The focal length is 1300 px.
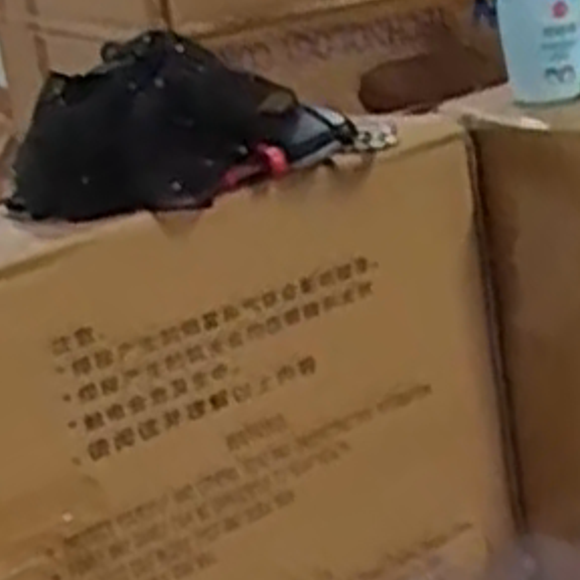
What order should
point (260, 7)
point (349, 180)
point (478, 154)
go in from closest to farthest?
point (349, 180), point (478, 154), point (260, 7)

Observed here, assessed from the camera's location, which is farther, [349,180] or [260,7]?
[260,7]

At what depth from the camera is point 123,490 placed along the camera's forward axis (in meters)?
0.525

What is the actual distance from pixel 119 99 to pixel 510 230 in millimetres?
203

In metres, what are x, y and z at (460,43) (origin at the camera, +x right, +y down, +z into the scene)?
(0.109, -0.158, 0.841)

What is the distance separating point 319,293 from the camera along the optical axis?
56.9 centimetres

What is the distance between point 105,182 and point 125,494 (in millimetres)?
127

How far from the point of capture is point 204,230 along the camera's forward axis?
527 millimetres

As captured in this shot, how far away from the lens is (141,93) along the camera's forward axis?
52.4 cm

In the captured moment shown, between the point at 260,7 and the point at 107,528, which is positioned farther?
the point at 260,7

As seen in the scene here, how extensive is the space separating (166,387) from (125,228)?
0.222ft

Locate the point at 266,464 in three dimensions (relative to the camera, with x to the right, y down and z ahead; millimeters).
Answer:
(-10, 76, 568)

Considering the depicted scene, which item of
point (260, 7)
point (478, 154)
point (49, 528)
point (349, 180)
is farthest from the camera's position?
point (260, 7)

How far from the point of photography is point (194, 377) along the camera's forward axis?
0.534 metres

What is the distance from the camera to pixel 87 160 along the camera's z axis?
52.9 centimetres

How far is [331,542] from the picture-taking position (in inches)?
23.51

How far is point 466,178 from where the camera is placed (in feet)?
1.996

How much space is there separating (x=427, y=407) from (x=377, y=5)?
0.303m

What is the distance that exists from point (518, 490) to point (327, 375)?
13.4 centimetres

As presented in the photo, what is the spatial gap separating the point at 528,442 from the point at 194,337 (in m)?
0.203

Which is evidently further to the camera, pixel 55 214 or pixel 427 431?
pixel 427 431

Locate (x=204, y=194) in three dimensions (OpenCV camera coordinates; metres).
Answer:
(-0.034, -0.038, 0.521)

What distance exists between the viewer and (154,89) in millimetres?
522
